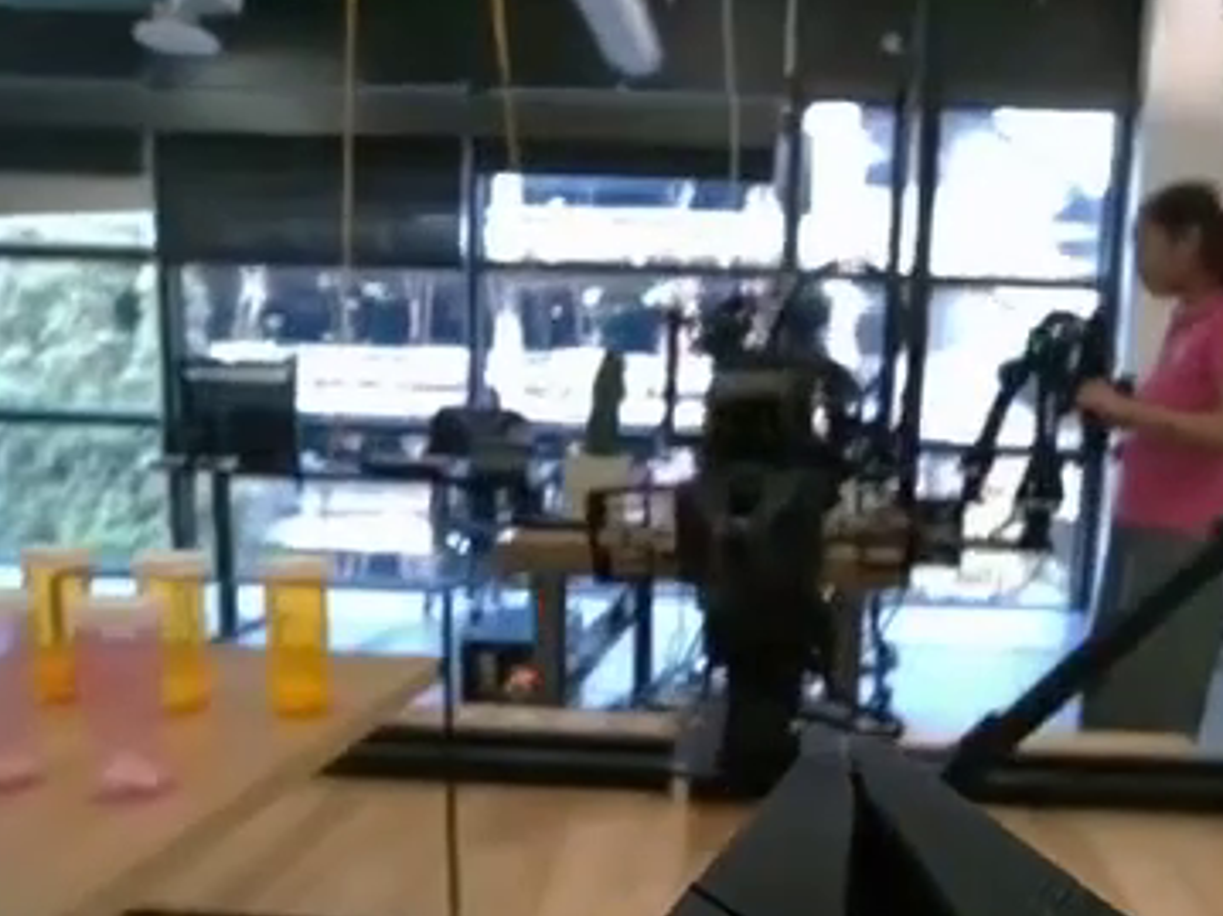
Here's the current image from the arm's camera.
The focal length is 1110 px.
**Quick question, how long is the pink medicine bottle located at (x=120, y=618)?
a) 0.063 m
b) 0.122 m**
a)

